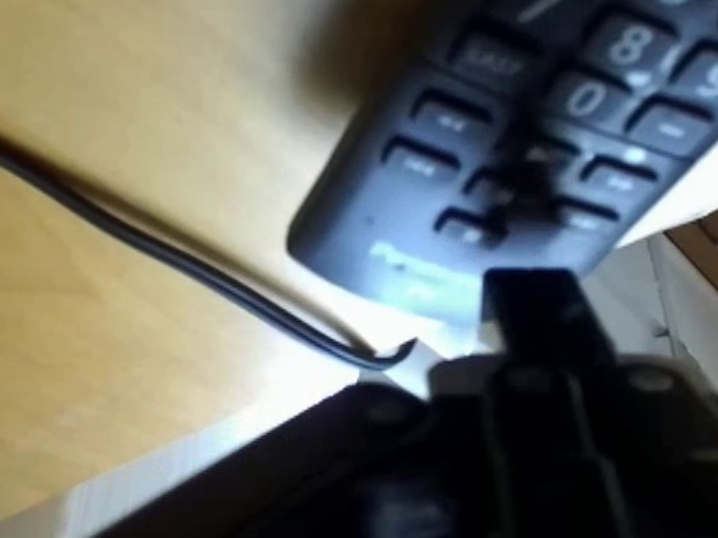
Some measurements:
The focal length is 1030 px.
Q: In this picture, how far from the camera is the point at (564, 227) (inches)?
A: 6.5
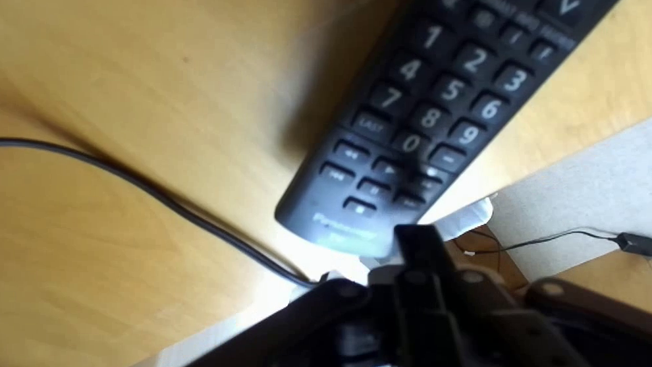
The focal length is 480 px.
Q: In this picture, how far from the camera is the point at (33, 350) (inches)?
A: 10.7
